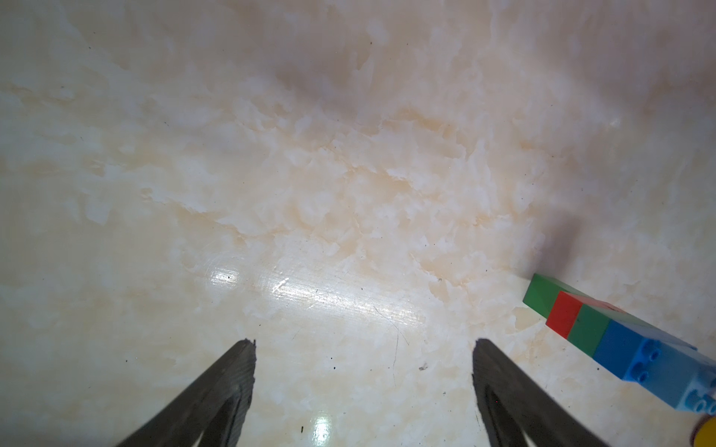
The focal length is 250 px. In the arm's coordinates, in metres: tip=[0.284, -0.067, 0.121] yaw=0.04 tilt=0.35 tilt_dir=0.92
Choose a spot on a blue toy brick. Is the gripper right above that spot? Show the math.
Blue toy brick: at (627, 348)
Going straight down, the gripper lands at: (328, 255)
Error right in the image ≈ 0.189 m
Error up in the image ≈ -0.047 m
Image right, in the arm's axes = (cos(yaw), sin(yaw)) = (cos(0.04), sin(0.04)) = (0.999, 0.040)
Image up, in the arm's axes = (-sin(yaw), cos(yaw)) = (-0.040, 0.999)
Move = error right × image right + error up × image up = 0.189 × (0.999, 0.040) + (-0.047) × (-0.040, 0.999) = (0.191, -0.039) m
Goal = tip + move = (0.284, -0.067) + (0.191, -0.039) = (0.475, -0.106) m
Length of the move = √(0.191² + (-0.039)²) = 0.195 m
Lined up (within 0.02 m)? 0.195 ≥ 0.02, so no
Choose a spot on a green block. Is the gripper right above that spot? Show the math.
Green block: at (540, 295)
Going straight down, the gripper lands at: (328, 255)
Error right in the image ≈ 0.201 m
Error up in the image ≈ -0.050 m
Image right, in the arm's axes = (cos(yaw), sin(yaw)) = (cos(0.04), sin(0.04)) = (0.999, 0.040)
Image up, in the arm's axes = (-sin(yaw), cos(yaw)) = (-0.040, 0.999)
Move = error right × image right + error up × image up = 0.201 × (0.999, 0.040) + (-0.050) × (-0.040, 0.999) = (0.203, -0.042) m
Goal = tip + move = (0.284, -0.067) + (0.203, -0.042) = (0.487, -0.109) m
Length of the move = √(0.203² + (-0.042)²) = 0.207 m
Lined up (within 0.02 m)? 0.207 ≥ 0.02, so no
